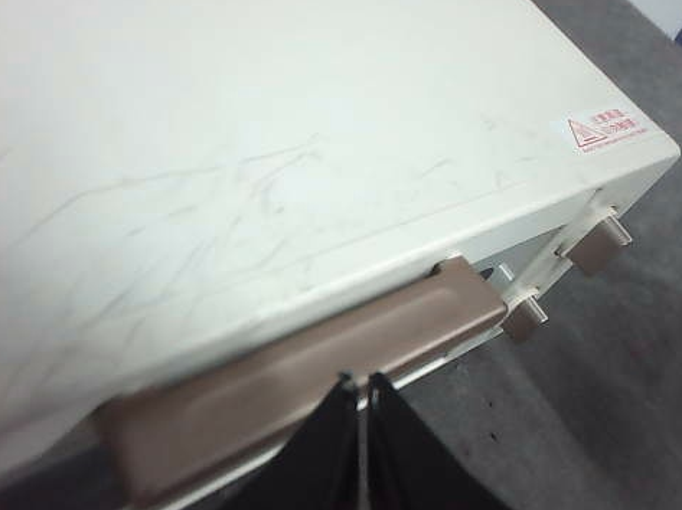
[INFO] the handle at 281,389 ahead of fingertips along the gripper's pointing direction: 44 millimeters
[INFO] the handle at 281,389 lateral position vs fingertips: left by 23 millimeters
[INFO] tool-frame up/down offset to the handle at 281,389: down by 34 millimeters
